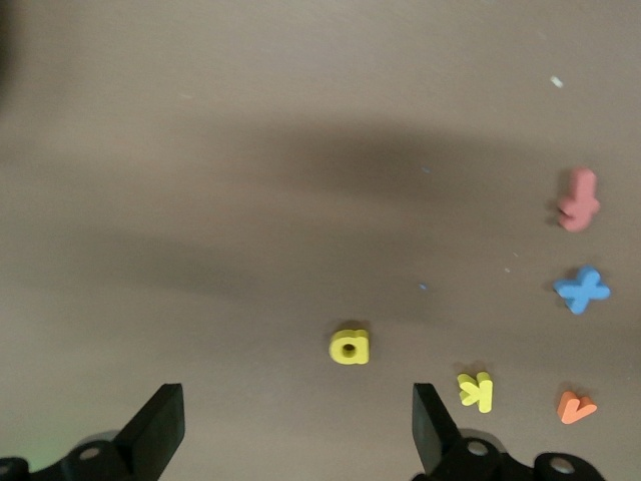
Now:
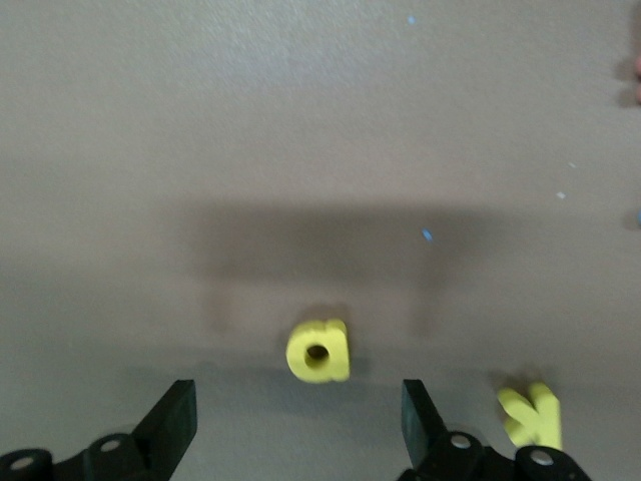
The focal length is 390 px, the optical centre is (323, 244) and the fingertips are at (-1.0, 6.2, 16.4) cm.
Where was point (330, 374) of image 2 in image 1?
[356, 360]
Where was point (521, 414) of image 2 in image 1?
[469, 388]
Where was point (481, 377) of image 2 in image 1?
[448, 365]
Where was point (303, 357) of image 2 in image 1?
[340, 351]
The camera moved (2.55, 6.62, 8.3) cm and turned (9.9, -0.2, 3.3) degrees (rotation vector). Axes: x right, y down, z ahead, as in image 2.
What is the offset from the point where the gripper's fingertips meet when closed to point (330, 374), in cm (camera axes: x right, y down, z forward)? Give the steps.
Same point in image 1: (356, 360)
Lens distortion: small
With the camera's turn undone = (356, 360) rotated by (-9.9, 0.2, -3.3) degrees = (369, 436)
Disparity in y = 436 - 374 = 62 px
Pixels from centre = 436 - 244 = 192 px
Depth = (focal length × move down - pixels from centre × move ahead) / disparity = (390 × 6.62 - 192 × 8.3) / 62 = (2581.8 - 1593.6) / 62 = 988.2 / 62 = 15.9 cm
Right of the camera = (x - centre x) × depth / focal length = (330 - 323) × 15.9 / 390 = 0.3 cm
Down from the camera = (y - centre y) × depth / focal length = (374 - 244) × 15.9 / 390 = 5.3 cm
From the fingertips = (right, down, depth) - fingertips = (0.3, 5.3, 15.9) - (-1.0, 6.2, 16.4) = (1.3, -0.9, -0.5) cm
Would closing now pinch that exact spot? yes
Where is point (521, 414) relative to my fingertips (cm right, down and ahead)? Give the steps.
Same point in image 1: (469, 388)
Lens distortion: small
With the camera's turn undone = (469, 388) rotated by (-9.9, 0.2, -3.3) degrees = (494, 461)
Disparity in y = 461 - 414 = 47 px
Pixels from centre = 461 - 244 = 217 px
Depth = (focal length × move down - pixels from centre × move ahead) / disparity = (390 × 6.62 - 217 × 8.3) / 47 = (2581.8 - 1801.1) / 47 = 780.7 / 47 = 16.6 cm
Right of the camera = (x - centre x) × depth / focal length = (521 - 323) × 16.6 / 390 = 8.4 cm
Down from the camera = (y - centre y) × depth / focal length = (414 - 244) × 16.6 / 390 = 7.2 cm
From the fingertips = (right, down, depth) - fingertips = (8.4, 7.2, 16.6) - (-1.0, 6.2, 16.4) = (9.4, 1.0, 0.2) cm
Would closing now pinch that exact spot? no
